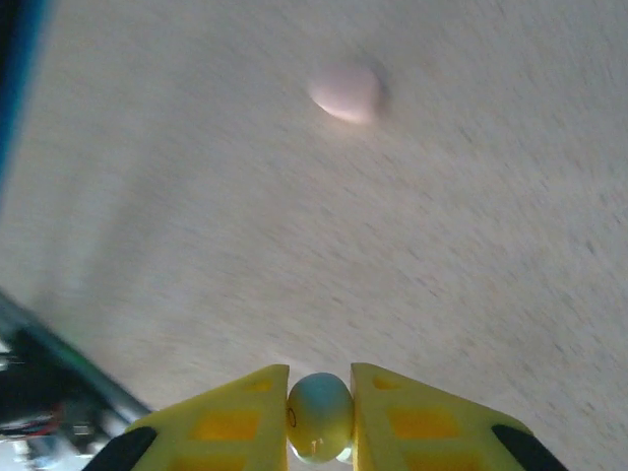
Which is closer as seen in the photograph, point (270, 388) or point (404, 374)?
point (270, 388)

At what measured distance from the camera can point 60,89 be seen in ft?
1.768

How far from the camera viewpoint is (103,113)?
49.1cm

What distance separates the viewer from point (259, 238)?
1.211 feet

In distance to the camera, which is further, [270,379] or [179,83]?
[179,83]

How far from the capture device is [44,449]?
493 mm

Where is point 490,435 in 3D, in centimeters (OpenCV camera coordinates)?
(2.6, 3.0, 5.9)

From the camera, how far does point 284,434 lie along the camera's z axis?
0.067 metres

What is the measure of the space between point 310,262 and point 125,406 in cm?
27.7

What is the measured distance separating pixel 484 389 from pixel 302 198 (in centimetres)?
20.5

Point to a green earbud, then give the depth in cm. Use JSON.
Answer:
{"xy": [318, 415], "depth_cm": 8.2}

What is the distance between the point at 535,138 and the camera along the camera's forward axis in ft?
0.890

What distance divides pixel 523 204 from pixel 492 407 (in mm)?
141

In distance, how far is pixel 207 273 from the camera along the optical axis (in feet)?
1.293

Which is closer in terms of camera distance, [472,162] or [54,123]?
[472,162]

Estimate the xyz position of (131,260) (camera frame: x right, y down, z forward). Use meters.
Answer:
(-0.205, 0.028, 0.446)

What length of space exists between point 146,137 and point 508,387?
42.8 centimetres

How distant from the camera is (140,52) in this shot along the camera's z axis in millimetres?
468
